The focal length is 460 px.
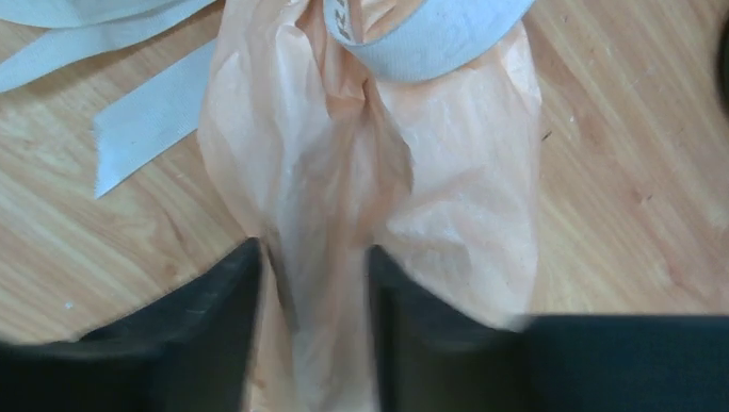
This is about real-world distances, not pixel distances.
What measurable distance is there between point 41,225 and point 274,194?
0.338 feet

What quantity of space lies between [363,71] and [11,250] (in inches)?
5.85

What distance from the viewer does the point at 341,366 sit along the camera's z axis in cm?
14.4

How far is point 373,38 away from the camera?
13.2 cm

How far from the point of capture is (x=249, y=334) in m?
0.125

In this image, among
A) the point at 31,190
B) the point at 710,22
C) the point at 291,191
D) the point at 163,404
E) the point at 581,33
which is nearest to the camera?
the point at 163,404

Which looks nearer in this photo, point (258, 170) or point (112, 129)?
point (258, 170)

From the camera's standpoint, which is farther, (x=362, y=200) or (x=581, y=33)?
(x=581, y=33)

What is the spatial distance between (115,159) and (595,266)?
0.809 ft

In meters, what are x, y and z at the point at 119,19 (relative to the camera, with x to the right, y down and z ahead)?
(-0.093, -0.071, 0.164)

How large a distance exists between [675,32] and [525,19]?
96mm

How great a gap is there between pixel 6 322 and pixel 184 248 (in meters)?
0.072

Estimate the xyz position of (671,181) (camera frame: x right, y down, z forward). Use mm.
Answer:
(174, -14, 271)

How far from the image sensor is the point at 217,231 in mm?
189

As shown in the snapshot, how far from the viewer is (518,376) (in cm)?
3.5

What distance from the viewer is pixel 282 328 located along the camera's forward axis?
0.476 feet

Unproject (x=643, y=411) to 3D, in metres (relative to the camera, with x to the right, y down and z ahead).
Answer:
(0.019, 0.014, 0.032)

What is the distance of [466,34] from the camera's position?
4.92 inches

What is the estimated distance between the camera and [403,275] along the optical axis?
0.359ft

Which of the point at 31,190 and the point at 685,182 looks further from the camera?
the point at 685,182

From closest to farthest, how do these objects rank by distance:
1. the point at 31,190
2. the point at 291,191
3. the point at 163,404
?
the point at 163,404 < the point at 291,191 < the point at 31,190

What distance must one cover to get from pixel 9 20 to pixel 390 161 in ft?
0.480

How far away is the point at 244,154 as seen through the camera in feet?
0.443
